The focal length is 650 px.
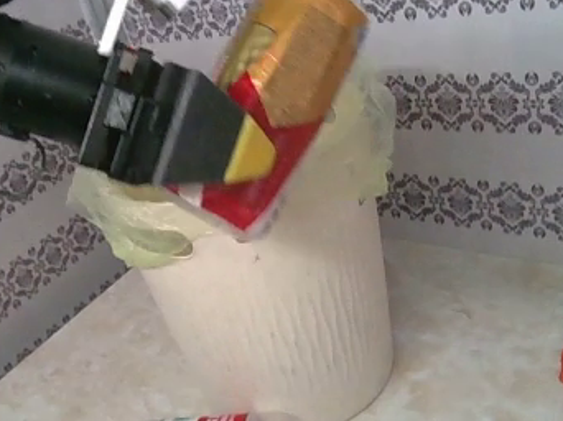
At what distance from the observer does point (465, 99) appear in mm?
755

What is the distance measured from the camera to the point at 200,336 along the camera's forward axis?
0.601 meters

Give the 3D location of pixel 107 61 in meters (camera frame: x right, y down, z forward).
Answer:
(-0.089, -0.076, 0.324)

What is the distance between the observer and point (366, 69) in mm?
612

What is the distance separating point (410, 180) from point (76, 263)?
52.9 centimetres

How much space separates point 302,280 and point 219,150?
25.9 centimetres

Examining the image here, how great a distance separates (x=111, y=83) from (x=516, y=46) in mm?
515

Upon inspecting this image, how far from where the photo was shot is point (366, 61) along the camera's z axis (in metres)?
0.627

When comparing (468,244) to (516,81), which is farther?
(468,244)

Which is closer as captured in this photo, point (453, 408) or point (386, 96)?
point (386, 96)

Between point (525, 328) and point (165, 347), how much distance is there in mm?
423

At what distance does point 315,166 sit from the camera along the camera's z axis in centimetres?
50.8

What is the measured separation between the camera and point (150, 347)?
0.835 metres

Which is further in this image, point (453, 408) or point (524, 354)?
point (524, 354)

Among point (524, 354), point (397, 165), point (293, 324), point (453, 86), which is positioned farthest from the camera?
point (397, 165)

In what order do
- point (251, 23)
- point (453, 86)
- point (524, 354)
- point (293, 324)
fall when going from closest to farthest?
point (251, 23) → point (293, 324) → point (524, 354) → point (453, 86)

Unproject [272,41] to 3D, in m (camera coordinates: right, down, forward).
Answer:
(-0.006, -0.090, 0.349)

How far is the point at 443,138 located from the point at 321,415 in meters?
0.356

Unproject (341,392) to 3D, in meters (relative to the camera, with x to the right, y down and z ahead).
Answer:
(0.057, 0.177, 0.641)

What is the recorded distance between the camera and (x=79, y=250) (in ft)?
3.319

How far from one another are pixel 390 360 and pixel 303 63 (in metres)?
0.431

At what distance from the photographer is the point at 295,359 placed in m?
0.599

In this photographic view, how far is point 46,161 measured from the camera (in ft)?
3.092
